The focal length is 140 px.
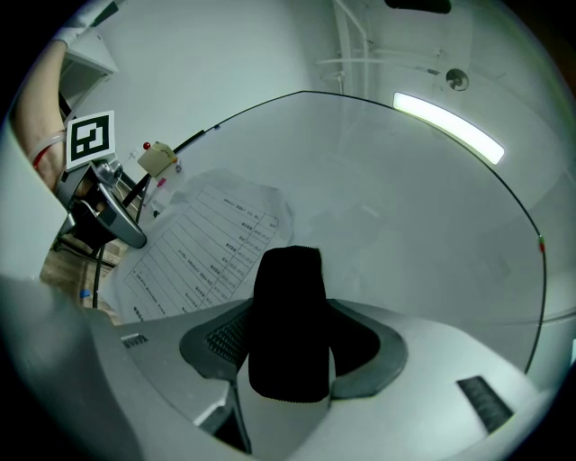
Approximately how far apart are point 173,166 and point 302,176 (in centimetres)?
51.1

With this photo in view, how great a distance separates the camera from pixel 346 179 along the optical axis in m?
0.17

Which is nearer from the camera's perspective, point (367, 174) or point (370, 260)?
point (370, 260)

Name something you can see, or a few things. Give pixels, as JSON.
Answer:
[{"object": "black block", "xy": [286, 352]}]

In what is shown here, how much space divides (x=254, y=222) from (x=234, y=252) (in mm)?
43

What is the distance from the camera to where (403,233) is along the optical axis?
12.4cm

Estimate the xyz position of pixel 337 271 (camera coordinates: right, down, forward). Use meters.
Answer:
(0.044, 0.038, 0.121)

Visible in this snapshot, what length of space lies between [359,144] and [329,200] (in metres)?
0.16

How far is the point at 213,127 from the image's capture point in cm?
49.3

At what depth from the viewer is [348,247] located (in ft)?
0.43

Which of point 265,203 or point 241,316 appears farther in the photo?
point 265,203

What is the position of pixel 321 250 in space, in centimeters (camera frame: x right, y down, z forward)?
(3.2, 1.9, 13.3)

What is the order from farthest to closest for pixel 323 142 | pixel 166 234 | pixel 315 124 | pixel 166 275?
pixel 315 124, pixel 323 142, pixel 166 234, pixel 166 275

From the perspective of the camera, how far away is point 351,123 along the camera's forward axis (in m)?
0.26

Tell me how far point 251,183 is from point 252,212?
0.06 meters

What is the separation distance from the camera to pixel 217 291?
13.0 centimetres

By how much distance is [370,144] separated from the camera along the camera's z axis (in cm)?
20.9

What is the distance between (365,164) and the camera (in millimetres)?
183
